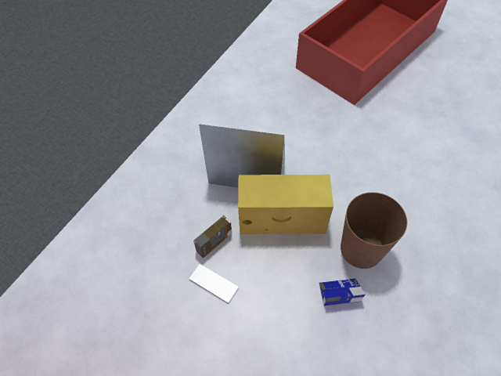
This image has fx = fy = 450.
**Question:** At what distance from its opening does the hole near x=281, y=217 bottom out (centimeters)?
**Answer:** 0.5 cm

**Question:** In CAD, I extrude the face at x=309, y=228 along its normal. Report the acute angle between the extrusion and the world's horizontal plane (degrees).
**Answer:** 0°

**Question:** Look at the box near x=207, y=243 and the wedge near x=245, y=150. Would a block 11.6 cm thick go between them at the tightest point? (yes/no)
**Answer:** no

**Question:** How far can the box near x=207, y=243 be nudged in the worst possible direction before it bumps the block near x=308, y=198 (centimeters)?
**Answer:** 1.3 cm

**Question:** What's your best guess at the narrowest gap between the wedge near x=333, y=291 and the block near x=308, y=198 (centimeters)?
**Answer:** 8.3 cm

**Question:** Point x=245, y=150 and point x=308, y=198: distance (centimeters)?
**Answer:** 12.5 cm

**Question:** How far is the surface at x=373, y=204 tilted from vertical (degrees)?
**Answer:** 5°

